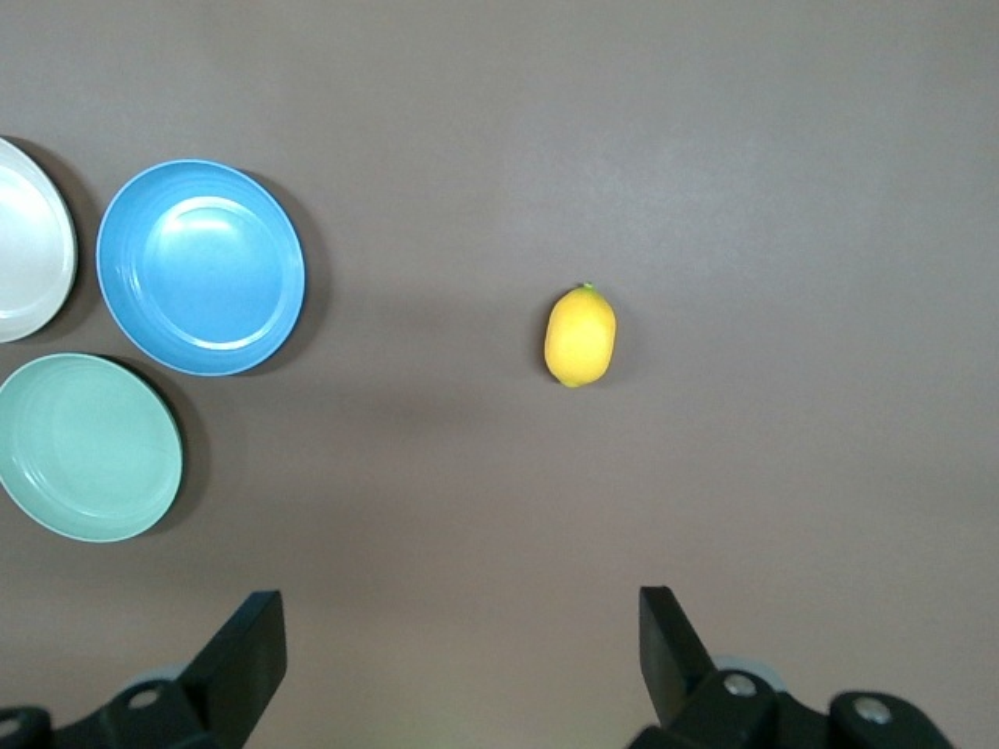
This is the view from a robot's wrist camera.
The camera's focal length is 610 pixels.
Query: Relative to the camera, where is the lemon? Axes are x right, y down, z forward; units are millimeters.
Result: (66, -45, 512)
